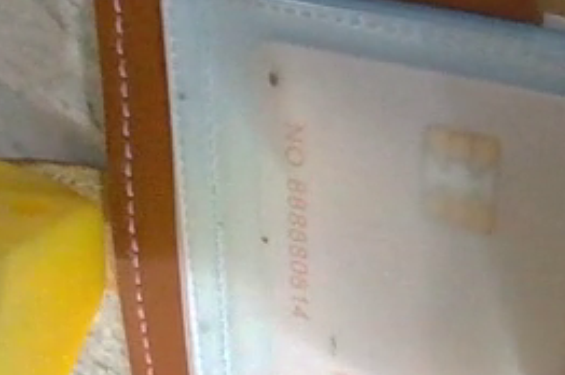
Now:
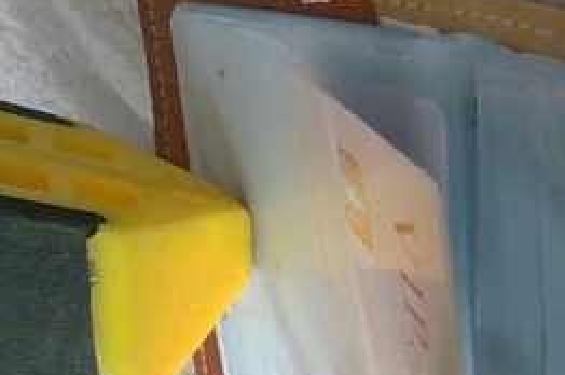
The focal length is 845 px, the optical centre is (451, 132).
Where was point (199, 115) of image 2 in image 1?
[169, 118]
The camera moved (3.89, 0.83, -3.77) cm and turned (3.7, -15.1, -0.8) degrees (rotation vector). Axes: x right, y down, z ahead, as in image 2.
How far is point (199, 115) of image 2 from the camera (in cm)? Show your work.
Match in image 1: (169, 118)
Lens distortion: small
With the camera's turn undone = (169, 118) rotated by (-3.7, 15.1, 0.8) degrees = (401, 170)
Parallax in x = 401 - 199 = 202 px
Pixels from centre = 401 - 451 = -50 px
Depth = (focal length × move right - pixels from centre × move ahead) / parallax = (845 × 3.89 - (-50) × (-3.77)) / 202 = (3287.05 - 188.5) / 202 = 3098.55 / 202 = 15.3 cm
